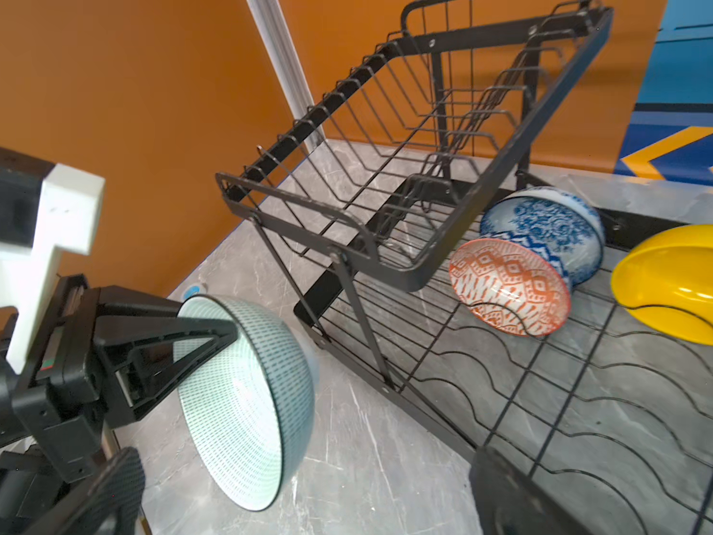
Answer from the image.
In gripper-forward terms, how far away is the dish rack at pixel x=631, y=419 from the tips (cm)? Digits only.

13.9

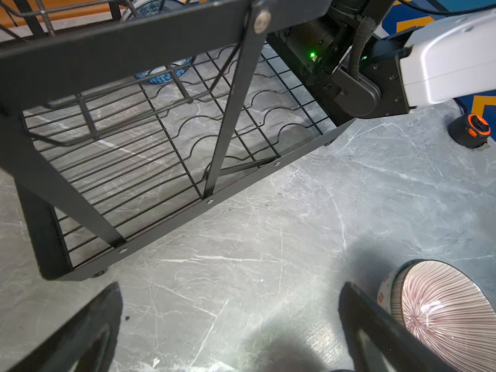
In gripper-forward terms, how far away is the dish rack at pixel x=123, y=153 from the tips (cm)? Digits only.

22.8

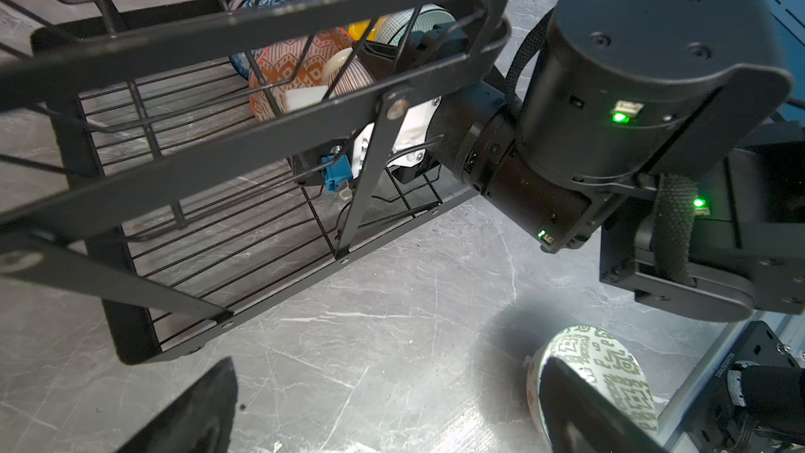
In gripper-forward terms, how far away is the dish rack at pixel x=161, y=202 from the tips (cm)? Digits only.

1.2

